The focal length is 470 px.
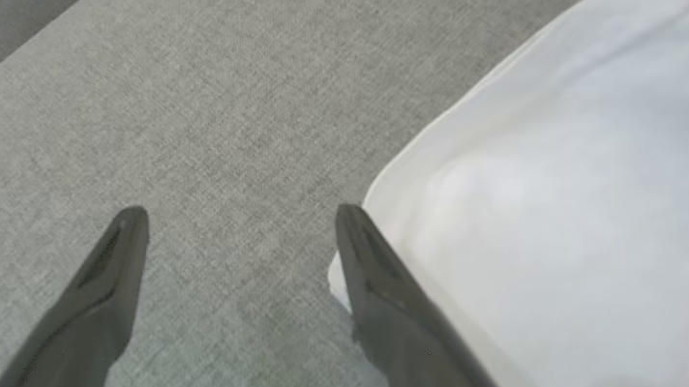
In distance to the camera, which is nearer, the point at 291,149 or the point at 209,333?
the point at 209,333

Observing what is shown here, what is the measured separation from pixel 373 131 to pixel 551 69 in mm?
53

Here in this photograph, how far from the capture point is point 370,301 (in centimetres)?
8.4

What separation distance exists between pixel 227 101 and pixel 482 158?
8.0cm

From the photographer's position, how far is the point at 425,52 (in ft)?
0.533

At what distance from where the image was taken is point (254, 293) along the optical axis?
132 millimetres

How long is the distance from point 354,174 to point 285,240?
0.094 ft

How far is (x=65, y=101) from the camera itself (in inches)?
6.18

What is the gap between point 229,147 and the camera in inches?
5.82

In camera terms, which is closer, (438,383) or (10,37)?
(438,383)

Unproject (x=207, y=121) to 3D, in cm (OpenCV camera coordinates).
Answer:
(-4.5, -2.4, 15.1)

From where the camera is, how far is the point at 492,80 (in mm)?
154

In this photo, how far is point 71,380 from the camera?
6.2 centimetres

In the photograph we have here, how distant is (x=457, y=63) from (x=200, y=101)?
0.084 metres

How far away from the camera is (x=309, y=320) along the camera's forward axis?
0.130 meters

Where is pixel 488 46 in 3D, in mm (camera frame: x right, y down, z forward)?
(45, -48, 164)

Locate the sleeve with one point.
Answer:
(587, 220)

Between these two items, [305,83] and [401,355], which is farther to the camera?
[305,83]
